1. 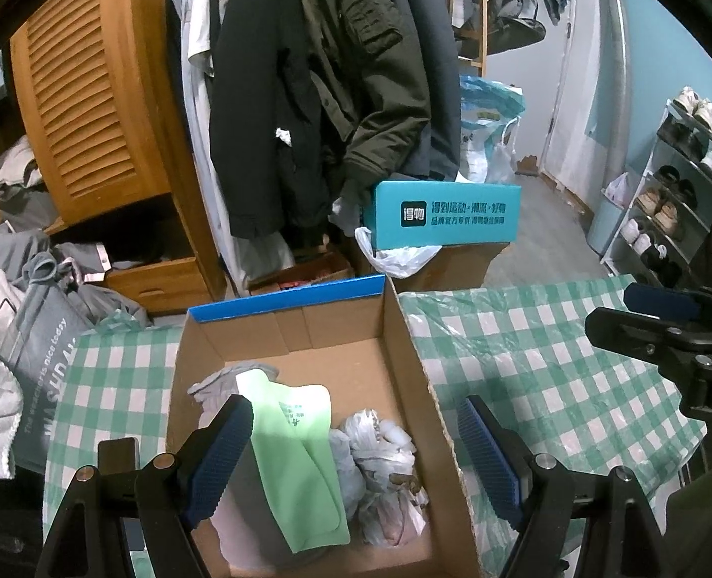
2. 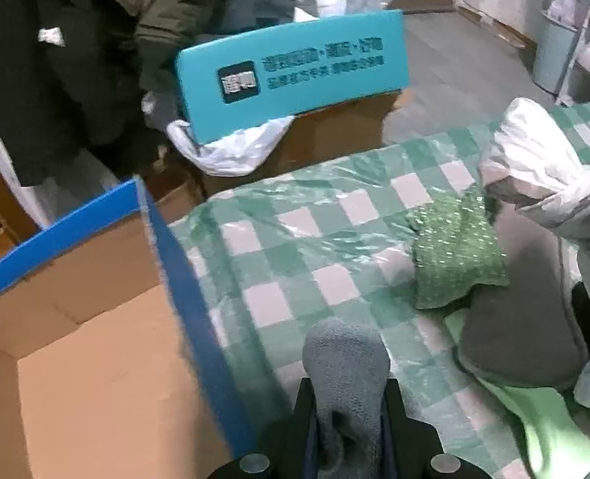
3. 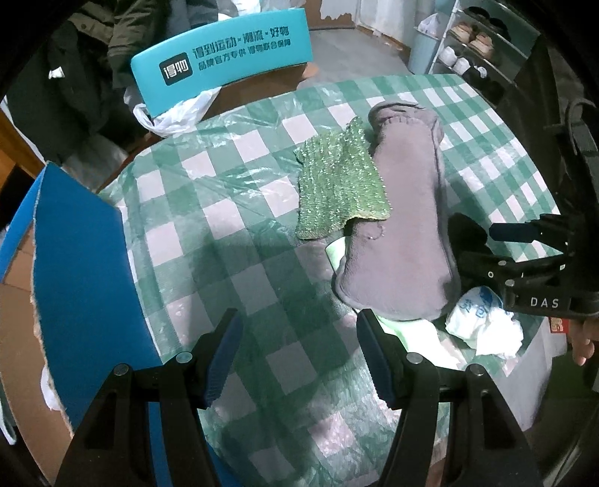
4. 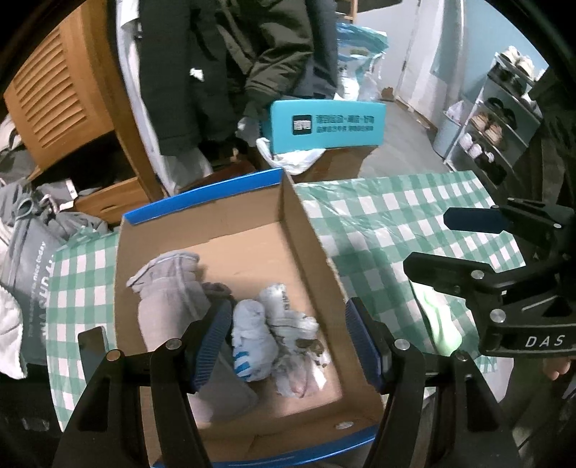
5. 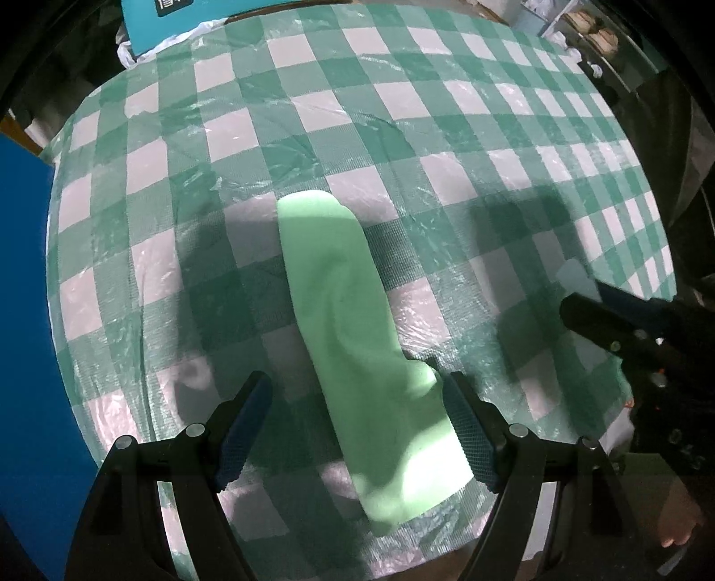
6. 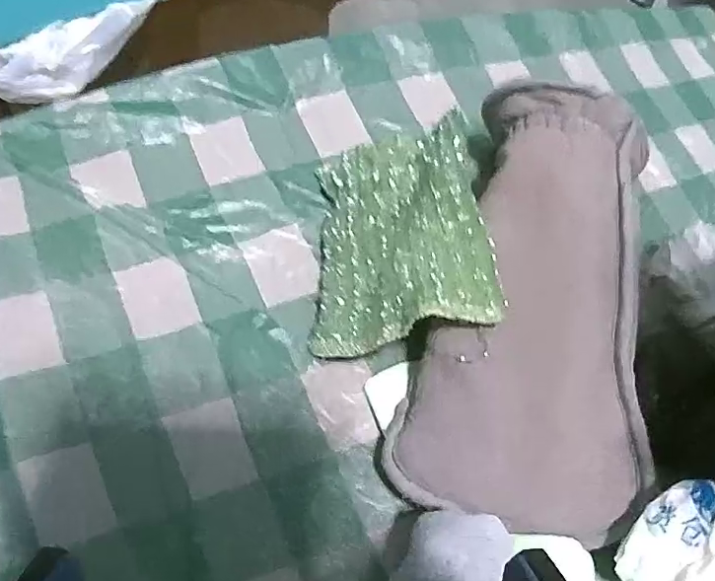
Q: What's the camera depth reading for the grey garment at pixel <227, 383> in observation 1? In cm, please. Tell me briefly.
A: 24.7 centimetres from the camera.
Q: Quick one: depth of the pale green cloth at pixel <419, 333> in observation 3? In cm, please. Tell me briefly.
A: Somewhere near 15.3 centimetres.
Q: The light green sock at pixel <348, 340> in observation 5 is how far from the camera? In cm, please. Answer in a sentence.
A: The camera is 11.4 centimetres from the light green sock at pixel <348, 340> in observation 5.
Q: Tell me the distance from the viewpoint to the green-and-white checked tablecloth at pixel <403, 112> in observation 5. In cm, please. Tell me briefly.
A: Around 14.6 centimetres.
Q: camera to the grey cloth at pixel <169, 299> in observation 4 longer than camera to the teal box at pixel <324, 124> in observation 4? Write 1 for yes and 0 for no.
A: 0
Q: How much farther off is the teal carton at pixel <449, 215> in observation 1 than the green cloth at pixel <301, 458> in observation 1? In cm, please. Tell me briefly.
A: By about 35.1 centimetres.
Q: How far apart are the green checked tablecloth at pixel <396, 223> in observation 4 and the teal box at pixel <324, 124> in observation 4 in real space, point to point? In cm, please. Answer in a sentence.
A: I get 30.7 centimetres.
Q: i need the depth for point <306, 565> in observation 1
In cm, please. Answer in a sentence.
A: Point <306, 565> in observation 1 sits about 20.7 centimetres away.
